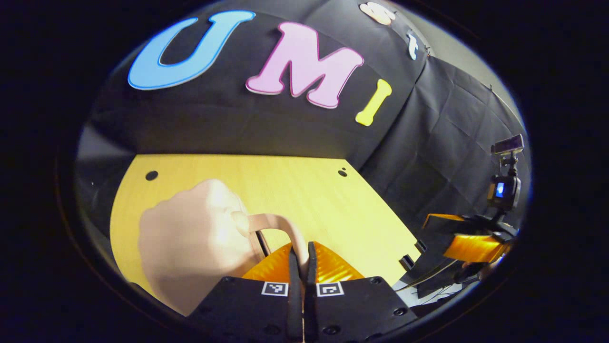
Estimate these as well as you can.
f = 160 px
The estimated depth of the surface at (268, 266) from the camera is 9 centimeters.
Measured from the camera, the surface at (271, 266) is 9 centimeters away.
The surface at (230, 87) sits 34 centimeters from the camera.
